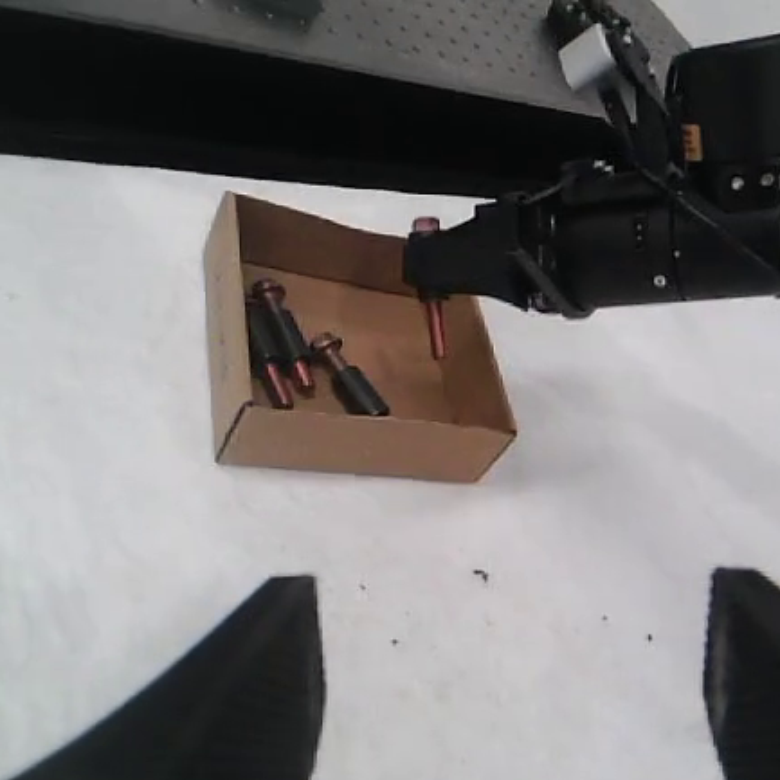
From where the picture was taken, the brown cardboard box at pixel (449,427) is about 457 millimetres away.
To fit around the brown cardboard box at pixel (449,427), the fingers should spread 155 millimetres.
